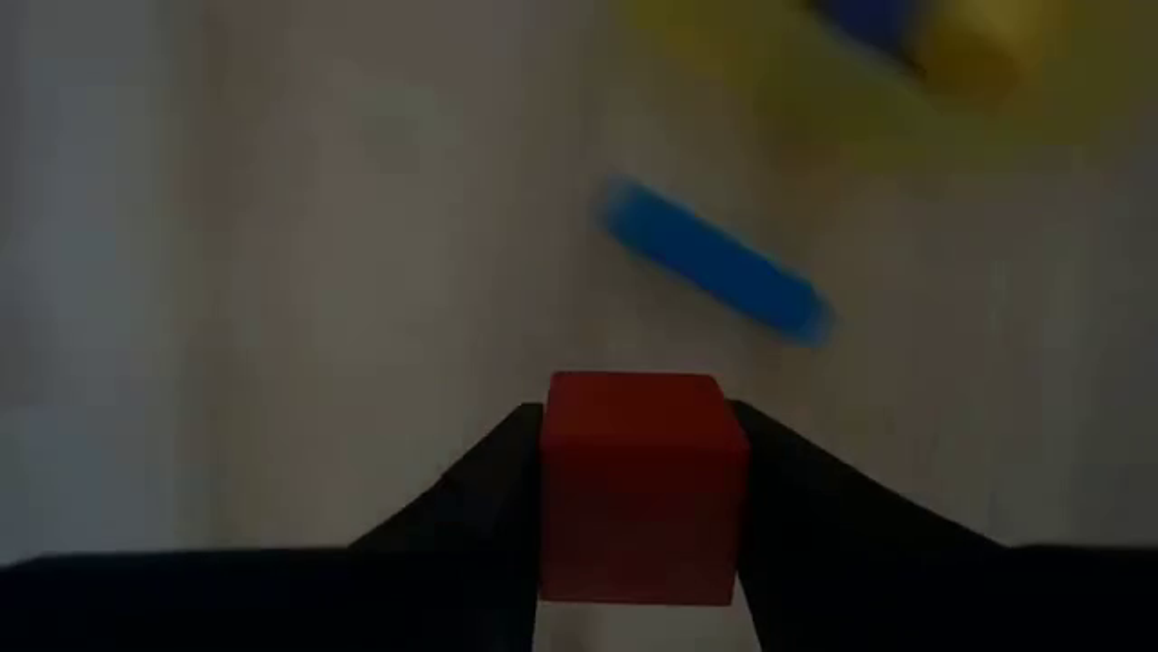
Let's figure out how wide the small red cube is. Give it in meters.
0.030
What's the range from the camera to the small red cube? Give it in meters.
0.083
